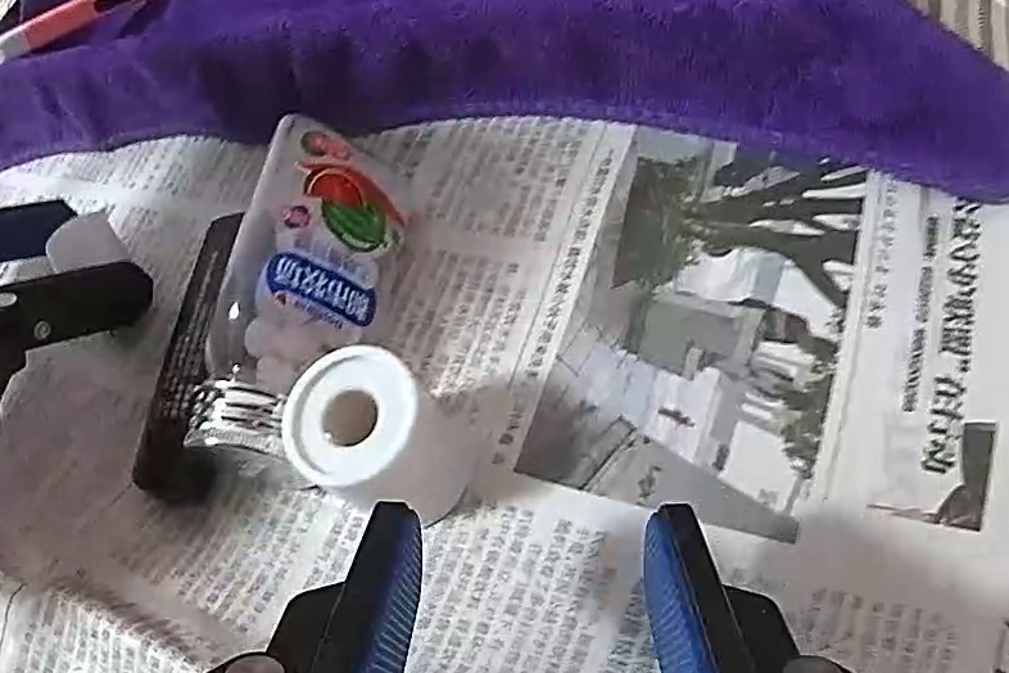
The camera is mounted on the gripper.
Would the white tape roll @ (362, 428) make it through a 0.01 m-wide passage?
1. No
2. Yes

1

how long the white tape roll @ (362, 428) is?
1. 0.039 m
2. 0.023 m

1

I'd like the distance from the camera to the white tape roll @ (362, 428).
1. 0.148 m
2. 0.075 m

1

